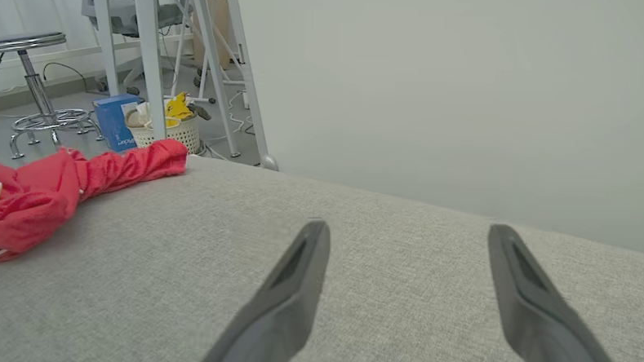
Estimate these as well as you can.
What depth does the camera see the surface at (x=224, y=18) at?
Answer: It's about 114.9 in away.
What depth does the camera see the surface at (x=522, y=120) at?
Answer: It's about 18.5 in away.
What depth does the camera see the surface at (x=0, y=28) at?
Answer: It's about 104.9 in away.
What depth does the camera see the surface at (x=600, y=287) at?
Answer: It's about 8.8 in away.
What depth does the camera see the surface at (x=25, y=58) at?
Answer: It's about 70.3 in away.
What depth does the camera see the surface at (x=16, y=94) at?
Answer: It's about 105.7 in away.
